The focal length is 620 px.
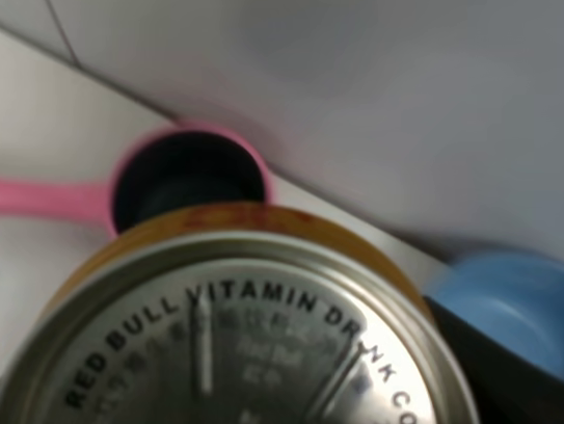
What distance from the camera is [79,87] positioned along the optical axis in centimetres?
40.1

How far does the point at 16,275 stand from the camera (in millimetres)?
344

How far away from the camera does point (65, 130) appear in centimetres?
38.6

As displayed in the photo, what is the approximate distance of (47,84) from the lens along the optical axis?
0.40 m

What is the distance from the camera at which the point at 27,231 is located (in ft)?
1.17

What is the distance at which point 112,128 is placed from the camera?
1.279ft

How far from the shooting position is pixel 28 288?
1.119 feet
